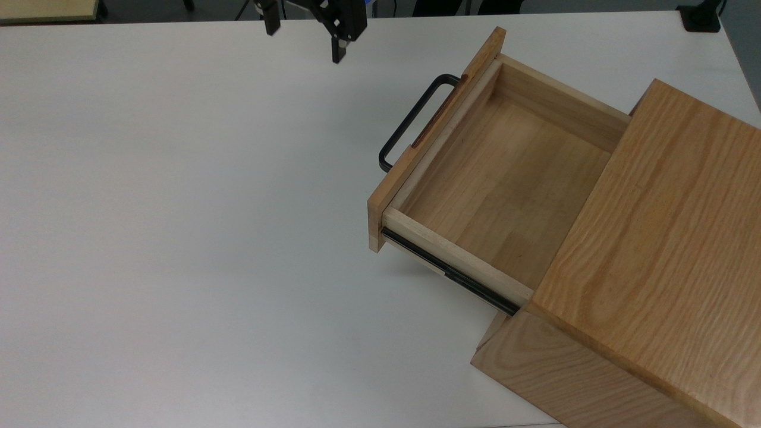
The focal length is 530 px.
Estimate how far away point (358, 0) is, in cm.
55.7
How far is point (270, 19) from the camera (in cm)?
63.3
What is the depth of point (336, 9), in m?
0.58
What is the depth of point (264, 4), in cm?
61.0
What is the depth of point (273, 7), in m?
0.62
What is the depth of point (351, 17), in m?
0.56
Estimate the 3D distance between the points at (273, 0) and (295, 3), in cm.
5.1
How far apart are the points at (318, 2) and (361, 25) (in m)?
0.05
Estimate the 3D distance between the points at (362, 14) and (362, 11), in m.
0.003
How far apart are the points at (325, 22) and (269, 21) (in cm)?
8.9
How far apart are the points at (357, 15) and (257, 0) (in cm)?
12.9
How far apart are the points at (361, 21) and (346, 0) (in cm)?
4.3
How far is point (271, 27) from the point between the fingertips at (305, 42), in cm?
4.5
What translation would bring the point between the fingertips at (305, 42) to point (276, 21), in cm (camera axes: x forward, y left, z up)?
0.1, 3.6, 2.6
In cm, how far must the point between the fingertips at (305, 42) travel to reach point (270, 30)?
4.5
